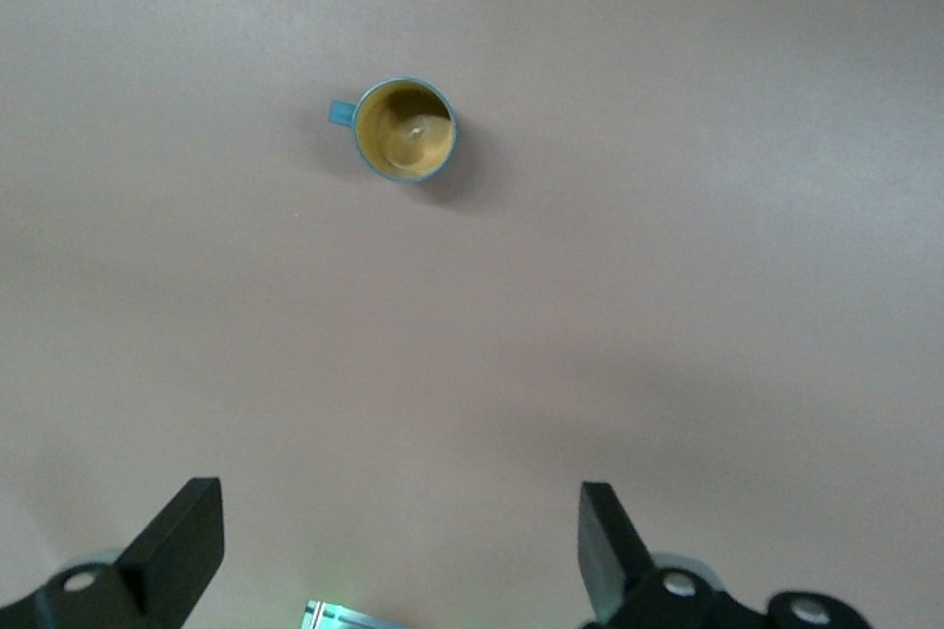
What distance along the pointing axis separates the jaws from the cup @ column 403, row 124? 0.422 m.
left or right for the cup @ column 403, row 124 Left.
